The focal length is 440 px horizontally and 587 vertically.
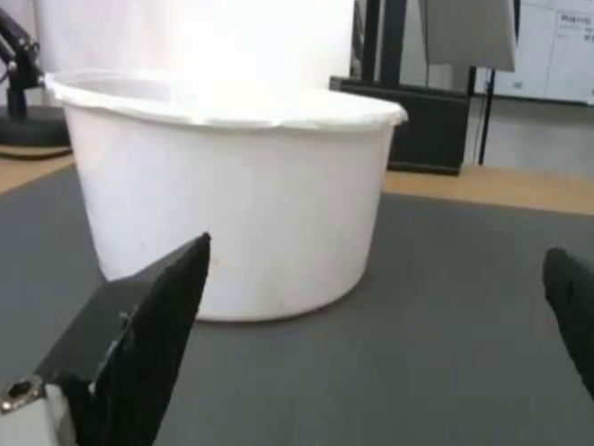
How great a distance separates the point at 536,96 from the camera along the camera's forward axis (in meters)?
2.793

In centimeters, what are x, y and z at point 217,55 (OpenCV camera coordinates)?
(-13.4, -21.7, 79.5)

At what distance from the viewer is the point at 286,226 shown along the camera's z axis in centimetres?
24.6

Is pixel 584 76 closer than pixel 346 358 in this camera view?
No

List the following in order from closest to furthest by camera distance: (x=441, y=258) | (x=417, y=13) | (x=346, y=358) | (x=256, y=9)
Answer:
(x=346, y=358)
(x=441, y=258)
(x=256, y=9)
(x=417, y=13)

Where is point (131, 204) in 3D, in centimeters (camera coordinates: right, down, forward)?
(-8.8, -0.7, 24.8)

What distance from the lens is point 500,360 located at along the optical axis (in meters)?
0.247

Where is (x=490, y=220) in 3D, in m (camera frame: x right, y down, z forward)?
(0.213, -0.003, 0.467)

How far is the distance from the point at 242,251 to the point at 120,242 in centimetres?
7.3

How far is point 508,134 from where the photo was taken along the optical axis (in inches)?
118.92

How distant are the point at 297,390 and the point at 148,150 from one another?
117 mm

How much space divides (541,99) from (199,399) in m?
3.149

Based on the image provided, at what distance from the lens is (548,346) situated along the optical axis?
0.259m

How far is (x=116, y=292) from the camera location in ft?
0.340

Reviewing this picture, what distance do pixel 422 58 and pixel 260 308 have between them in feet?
9.456

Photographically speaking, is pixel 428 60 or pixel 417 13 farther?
pixel 417 13

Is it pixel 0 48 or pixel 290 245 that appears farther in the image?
pixel 0 48

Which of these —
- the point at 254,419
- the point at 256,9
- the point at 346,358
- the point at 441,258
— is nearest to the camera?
the point at 254,419

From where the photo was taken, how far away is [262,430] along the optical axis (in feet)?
0.649

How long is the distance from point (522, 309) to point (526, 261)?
0.298 ft

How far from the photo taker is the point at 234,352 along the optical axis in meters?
0.244

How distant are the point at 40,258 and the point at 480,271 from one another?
1.086 ft

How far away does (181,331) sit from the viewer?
118 millimetres
